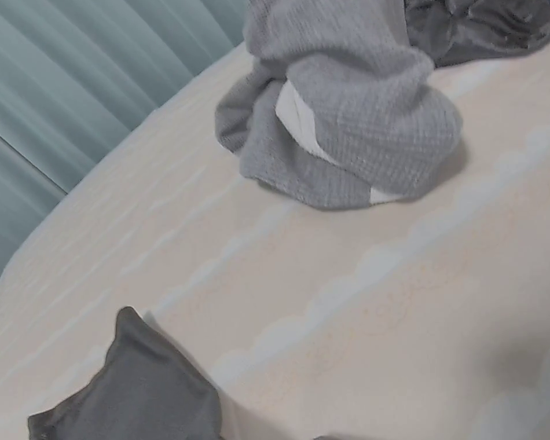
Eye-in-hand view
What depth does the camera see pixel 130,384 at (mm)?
133 millimetres
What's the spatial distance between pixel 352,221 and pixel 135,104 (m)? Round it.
1.27 metres
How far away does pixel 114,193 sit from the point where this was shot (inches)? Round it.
19 inches
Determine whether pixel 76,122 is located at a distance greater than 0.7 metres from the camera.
Yep
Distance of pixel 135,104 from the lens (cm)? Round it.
117 centimetres
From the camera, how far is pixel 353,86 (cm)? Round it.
15 centimetres
